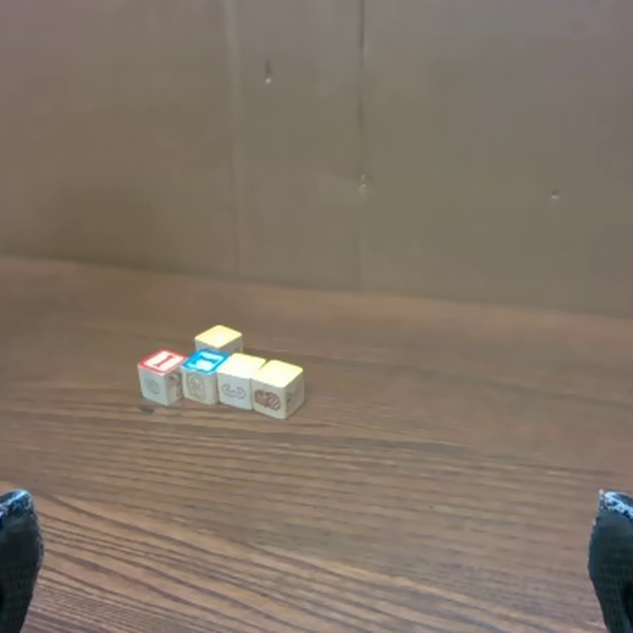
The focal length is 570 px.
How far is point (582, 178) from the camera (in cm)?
53.1
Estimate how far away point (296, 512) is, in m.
0.346
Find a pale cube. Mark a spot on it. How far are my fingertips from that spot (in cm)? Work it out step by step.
Where the fingertips would meet: at (310, 523), depth ≈ 9.5 cm
Pale cube: at (278, 380), depth ≈ 42.5 cm
Ahead = object depth − fingertip depth = 42.5 − 9.5 = 33.0 cm
Right of the fingertips ≈ -2.4 cm
Down from the fingertips ≈ 1.5 cm
Distance = √(ahead² + right² + down²) = √(33.0² + (-2.4)² + 1.5²) = 33.1 cm
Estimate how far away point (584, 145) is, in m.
0.519
